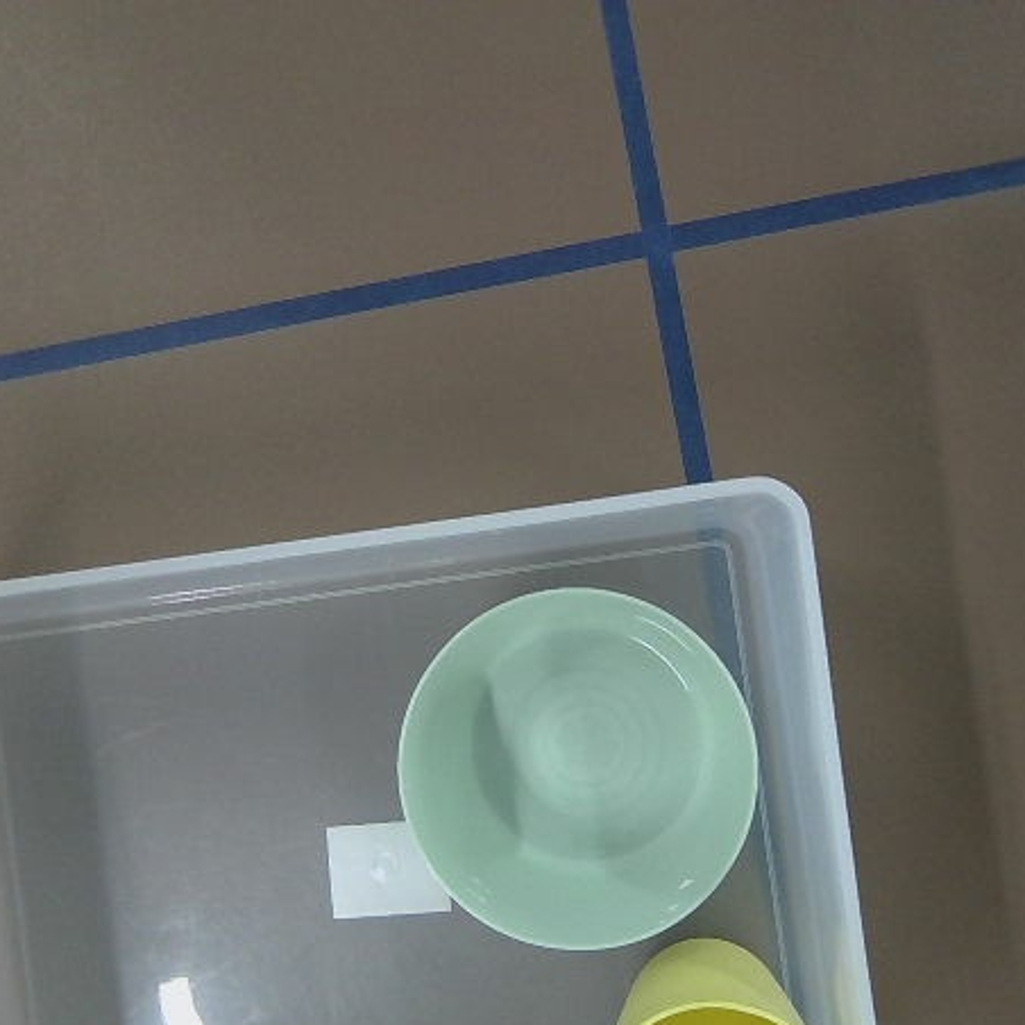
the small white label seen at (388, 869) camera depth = 39.7 centimeters
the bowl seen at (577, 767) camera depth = 38.8 centimeters
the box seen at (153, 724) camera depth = 40.1 centimeters
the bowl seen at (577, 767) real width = 12.7 centimeters
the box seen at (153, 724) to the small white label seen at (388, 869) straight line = 10.5 centimeters
